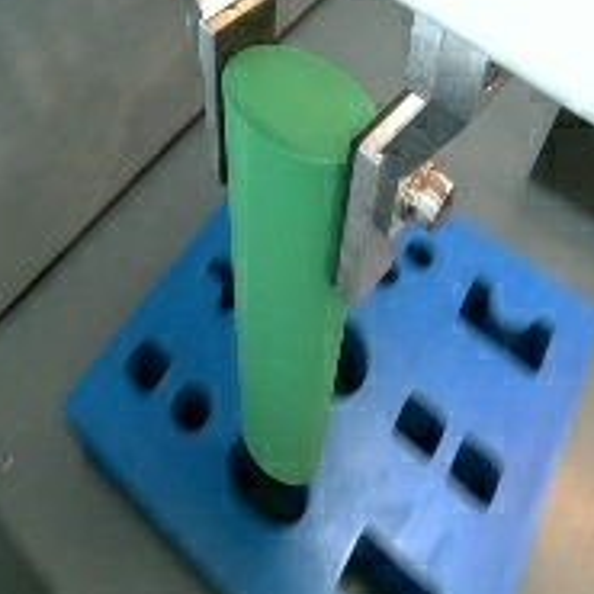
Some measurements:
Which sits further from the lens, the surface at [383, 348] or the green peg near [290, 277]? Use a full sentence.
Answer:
In this photo, of the green peg near [290, 277] and the surface at [383, 348], the more distant one is the surface at [383, 348].
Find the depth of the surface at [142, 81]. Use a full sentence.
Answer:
The surface at [142, 81] lies at roughly 40.3 centimeters from the camera.
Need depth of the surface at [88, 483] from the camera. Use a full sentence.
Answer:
The surface at [88, 483] sits 29.4 centimeters from the camera.
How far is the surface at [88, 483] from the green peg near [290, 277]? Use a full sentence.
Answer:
The straight-line distance between the surface at [88, 483] and the green peg near [290, 277] is 21.2 centimeters.
